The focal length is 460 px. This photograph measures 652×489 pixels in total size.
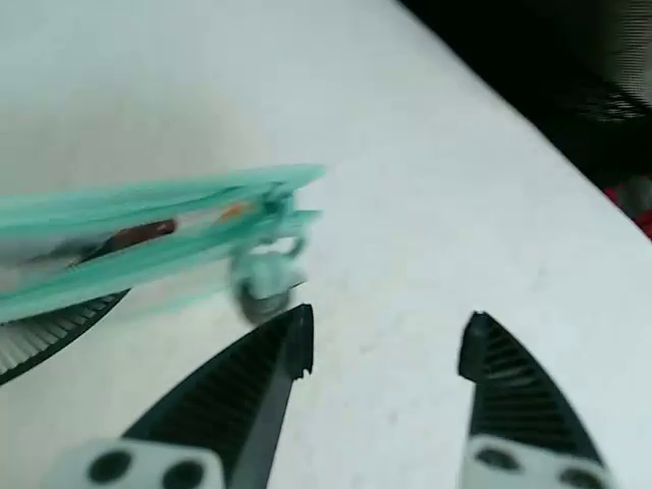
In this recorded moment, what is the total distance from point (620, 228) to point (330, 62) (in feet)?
1.02

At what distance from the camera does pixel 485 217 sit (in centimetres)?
40.0

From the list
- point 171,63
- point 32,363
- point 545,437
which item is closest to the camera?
point 545,437

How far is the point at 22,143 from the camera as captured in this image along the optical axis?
12.44 inches

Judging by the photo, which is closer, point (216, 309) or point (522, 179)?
point (216, 309)

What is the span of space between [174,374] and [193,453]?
0.24 metres

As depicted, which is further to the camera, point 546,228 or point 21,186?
point 546,228

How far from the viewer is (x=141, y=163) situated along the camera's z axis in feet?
1.09

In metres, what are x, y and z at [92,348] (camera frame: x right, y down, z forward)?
(-0.154, 0.065, 0.289)

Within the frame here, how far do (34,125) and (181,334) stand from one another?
18.0 cm

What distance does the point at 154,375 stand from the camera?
0.29 meters

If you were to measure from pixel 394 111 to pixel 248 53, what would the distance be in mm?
135

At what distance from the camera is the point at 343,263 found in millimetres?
353

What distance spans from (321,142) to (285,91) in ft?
0.18

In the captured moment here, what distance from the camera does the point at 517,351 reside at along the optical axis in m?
0.11

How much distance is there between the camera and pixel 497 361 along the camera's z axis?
0.363ft

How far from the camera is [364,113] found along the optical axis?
1.312ft

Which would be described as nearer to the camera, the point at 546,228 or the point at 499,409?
the point at 499,409

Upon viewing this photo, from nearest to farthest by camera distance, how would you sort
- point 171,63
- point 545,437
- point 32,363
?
point 545,437 < point 32,363 < point 171,63

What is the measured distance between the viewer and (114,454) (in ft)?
0.25

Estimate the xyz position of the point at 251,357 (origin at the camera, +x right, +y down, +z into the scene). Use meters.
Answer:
(-0.021, 0.027, 0.110)

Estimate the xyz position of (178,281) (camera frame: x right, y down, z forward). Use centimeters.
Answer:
(-10.9, 2.5, 31.5)

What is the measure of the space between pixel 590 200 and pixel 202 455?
1.485 feet
